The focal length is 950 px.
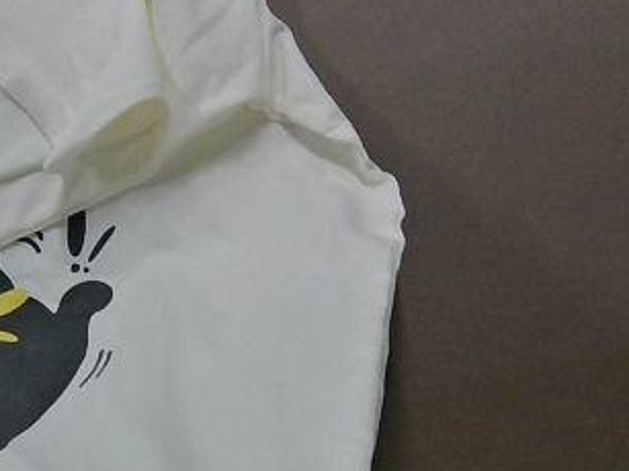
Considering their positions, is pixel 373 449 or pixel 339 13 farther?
pixel 339 13

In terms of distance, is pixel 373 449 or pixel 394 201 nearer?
pixel 373 449

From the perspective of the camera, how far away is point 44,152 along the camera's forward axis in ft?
1.554

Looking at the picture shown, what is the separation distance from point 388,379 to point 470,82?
145 mm

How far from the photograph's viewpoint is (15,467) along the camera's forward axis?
0.433m

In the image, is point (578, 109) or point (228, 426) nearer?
point (228, 426)

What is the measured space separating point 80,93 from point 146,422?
6.75 inches

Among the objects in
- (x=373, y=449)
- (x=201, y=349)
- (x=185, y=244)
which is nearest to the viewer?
(x=373, y=449)

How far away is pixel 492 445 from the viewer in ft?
1.417

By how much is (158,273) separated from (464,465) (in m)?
0.170

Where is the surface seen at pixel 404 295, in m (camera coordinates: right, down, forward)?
(0.042, 0.028, 0.447)

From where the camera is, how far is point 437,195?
451mm

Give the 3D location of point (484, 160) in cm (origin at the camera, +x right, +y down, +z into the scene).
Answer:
(7.9, -3.5, 45.1)

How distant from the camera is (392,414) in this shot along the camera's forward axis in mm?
438

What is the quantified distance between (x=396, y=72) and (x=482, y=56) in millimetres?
41

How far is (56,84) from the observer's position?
478 mm

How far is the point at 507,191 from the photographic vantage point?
44.8cm

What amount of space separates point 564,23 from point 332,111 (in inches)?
4.50

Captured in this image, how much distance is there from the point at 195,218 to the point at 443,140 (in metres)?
0.125

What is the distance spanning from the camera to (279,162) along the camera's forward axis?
46.3cm

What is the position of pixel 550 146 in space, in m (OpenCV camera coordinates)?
(0.108, -0.041, 0.449)

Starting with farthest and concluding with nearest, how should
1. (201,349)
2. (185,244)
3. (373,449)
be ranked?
(185,244)
(201,349)
(373,449)

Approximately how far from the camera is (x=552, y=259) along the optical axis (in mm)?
441
